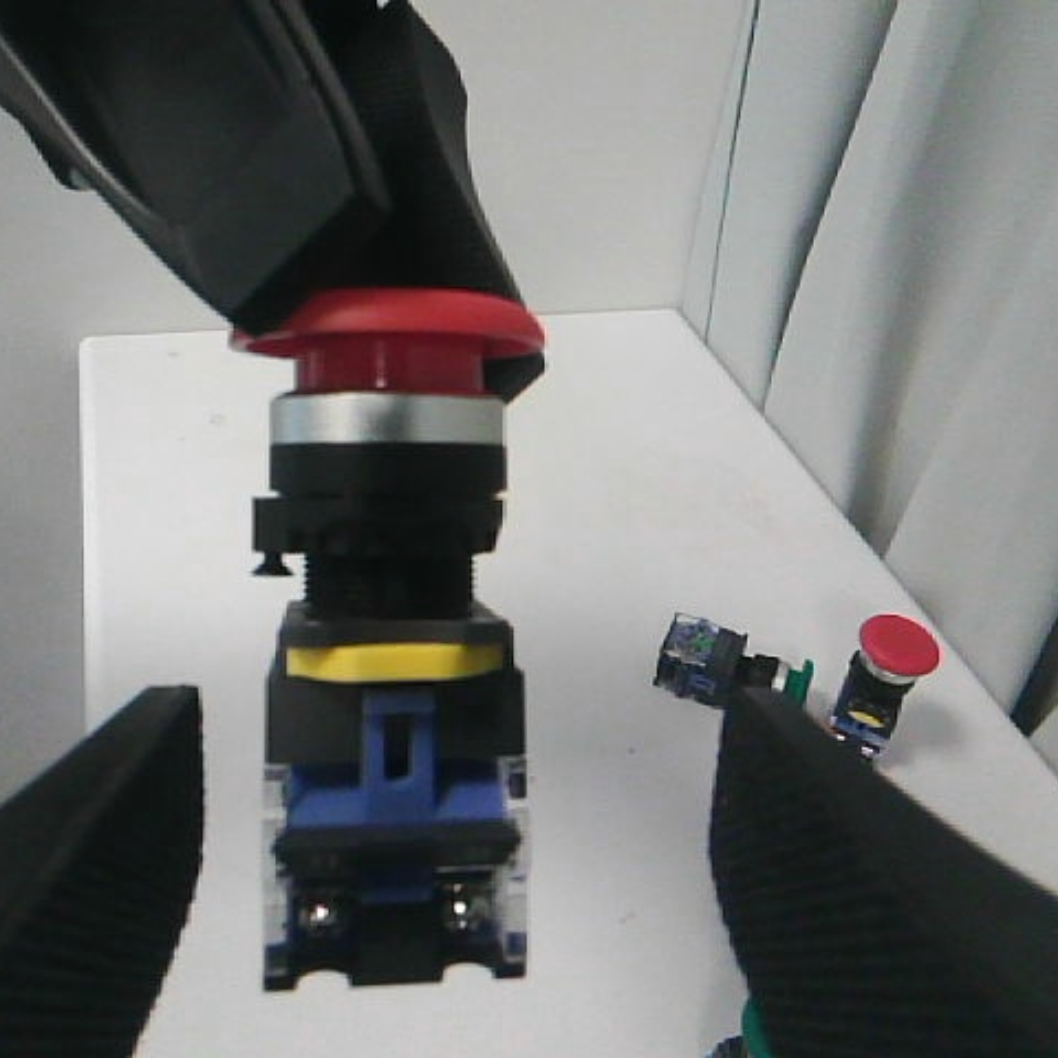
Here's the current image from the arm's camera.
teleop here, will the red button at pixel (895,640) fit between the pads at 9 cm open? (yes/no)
yes
